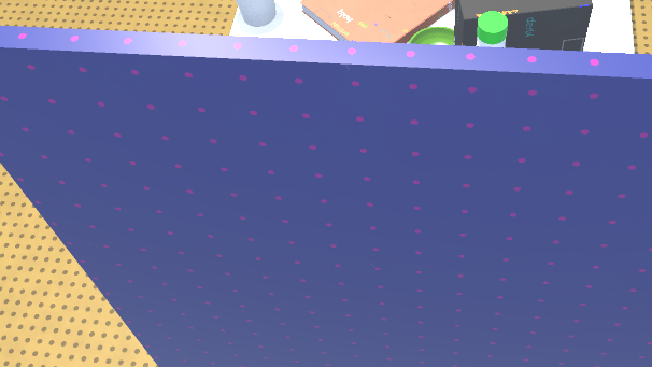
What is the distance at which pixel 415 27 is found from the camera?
1191 mm

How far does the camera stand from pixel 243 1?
1.202 m

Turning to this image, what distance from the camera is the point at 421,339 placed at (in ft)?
2.880

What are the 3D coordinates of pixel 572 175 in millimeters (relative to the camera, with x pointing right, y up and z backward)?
(179, 5, -579)

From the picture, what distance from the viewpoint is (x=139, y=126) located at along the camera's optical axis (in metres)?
0.610

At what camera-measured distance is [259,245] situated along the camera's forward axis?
74.7cm

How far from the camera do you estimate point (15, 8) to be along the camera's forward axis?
2.425 m

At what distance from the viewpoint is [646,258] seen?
2.172ft

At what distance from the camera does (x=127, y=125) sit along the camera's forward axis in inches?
24.08

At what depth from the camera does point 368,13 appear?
1215 millimetres

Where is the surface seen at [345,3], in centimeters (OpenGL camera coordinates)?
(3.1, 27.6, -123.1)
